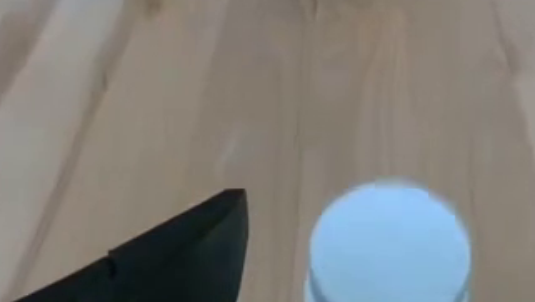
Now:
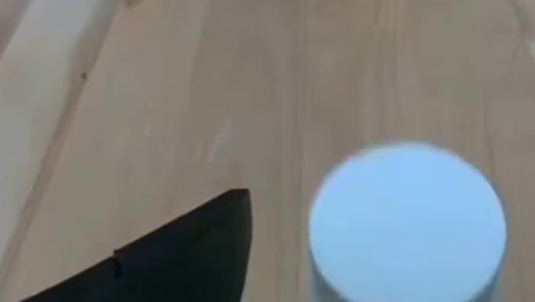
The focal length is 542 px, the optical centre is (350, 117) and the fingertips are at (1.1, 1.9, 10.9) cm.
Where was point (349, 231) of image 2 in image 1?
[344, 251]
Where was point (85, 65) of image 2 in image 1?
[106, 73]
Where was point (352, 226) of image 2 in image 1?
[347, 247]
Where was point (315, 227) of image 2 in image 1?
[316, 245]
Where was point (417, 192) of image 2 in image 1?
[400, 224]
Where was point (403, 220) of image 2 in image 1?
[387, 246]
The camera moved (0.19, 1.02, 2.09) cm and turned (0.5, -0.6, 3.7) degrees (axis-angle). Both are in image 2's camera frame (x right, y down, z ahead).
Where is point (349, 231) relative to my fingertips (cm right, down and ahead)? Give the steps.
Match in image 1: (344, 251)
Lens distortion: small
With the camera's turn undone = (344, 251) rotated by (-0.5, 0.6, -3.7) degrees = (358, 256)
Disparity in y = 256 - 231 = 25 px
Pixels from centre = 256 - 117 = 139 px
Depth = (focal length × move down - pixels from centre × move ahead) / disparity = (542 × 1.02 - 139 × 2.09) / 25 = (552.84 - 290.51) / 25 = 262.33 / 25 = 10.5 cm
Right of the camera = (x - centre x) × depth / focal length = (349 - 350) × 10.5 / 542 = 0.0 cm
Down from the camera = (y - centre y) × depth / focal length = (231 - 117) × 10.5 / 542 = 2.2 cm
Offset = (right, down, depth) - fingertips = (0.0, 2.2, 10.5) - (1.1, 1.9, 10.9) = (-1.1, 0.3, -0.4) cm
Between the fingers? yes
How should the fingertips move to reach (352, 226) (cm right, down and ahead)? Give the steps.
Match in image 1: (347, 247)
Lens distortion: small
With the camera's turn undone = (347, 247) rotated by (-0.5, 0.6, -3.7) degrees = (361, 252)
Disparity in y = 252 - 226 = 26 px
Pixels from centre = 252 - 117 = 135 px
Depth = (focal length × move down - pixels from centre × move ahead) / disparity = (542 × 1.02 - 135 × 2.09) / 26 = (552.84 - 282.15) / 26 = 270.69 / 26 = 10.4 cm
Right of the camera = (x - centre x) × depth / focal length = (352 - 350) × 10.4 / 542 = 0.0 cm
Down from the camera = (y - centre y) × depth / focal length = (226 - 117) × 10.4 / 542 = 2.1 cm
Offset = (right, down, depth) - fingertips = (0.0, 2.1, 10.4) - (1.1, 1.9, 10.9) = (-1.1, 0.2, -0.5) cm
Between the fingers? yes
